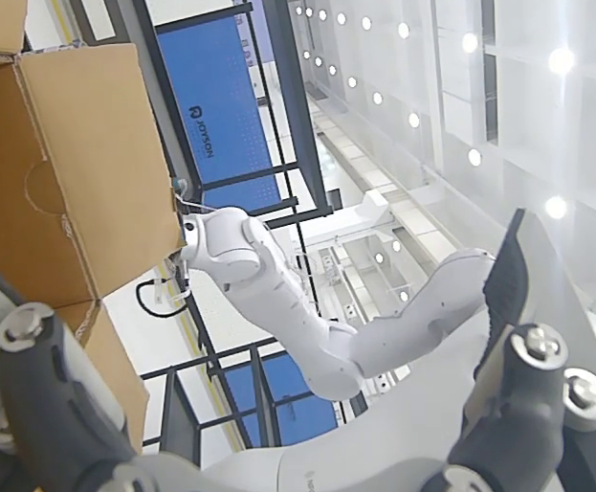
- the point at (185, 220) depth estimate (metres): 0.64
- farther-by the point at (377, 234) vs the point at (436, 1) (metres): 1.16
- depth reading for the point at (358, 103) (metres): 8.50
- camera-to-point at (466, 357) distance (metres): 0.53
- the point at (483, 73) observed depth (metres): 6.24
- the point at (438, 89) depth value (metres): 7.00
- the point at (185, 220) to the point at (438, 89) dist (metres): 7.21
